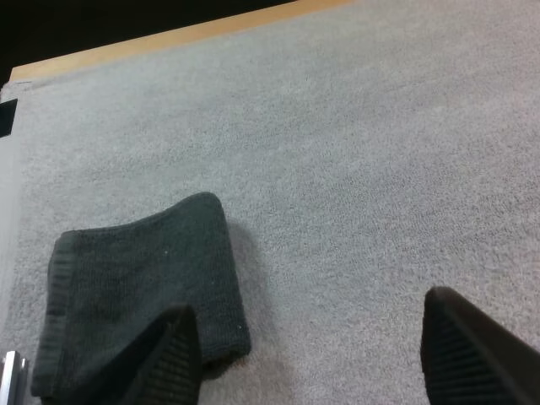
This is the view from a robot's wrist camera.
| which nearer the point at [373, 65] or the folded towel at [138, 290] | folded towel at [138, 290] |
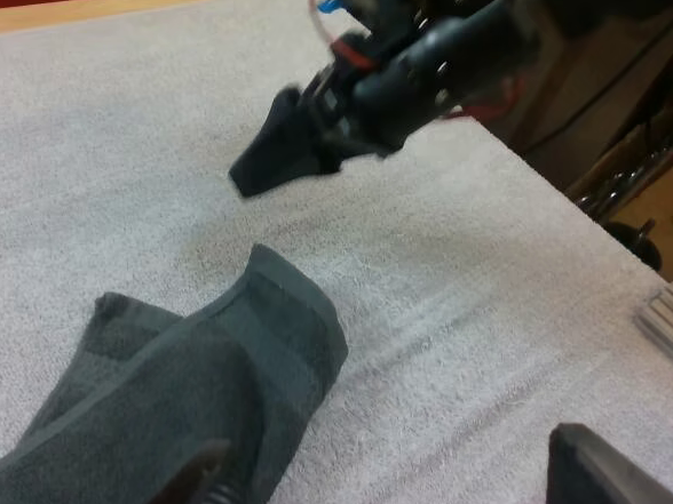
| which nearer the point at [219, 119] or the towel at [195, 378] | towel at [195, 378] |
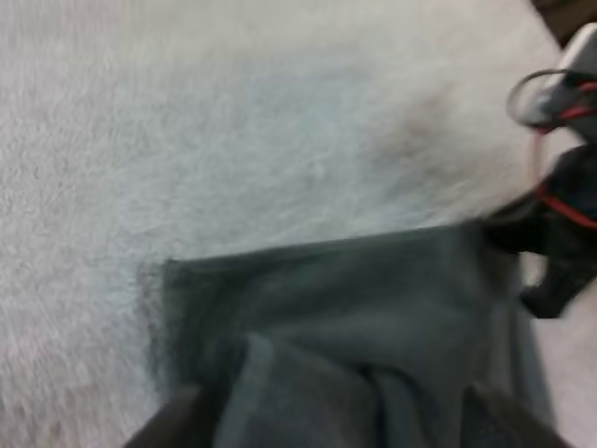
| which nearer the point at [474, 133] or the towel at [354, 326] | towel at [354, 326] |
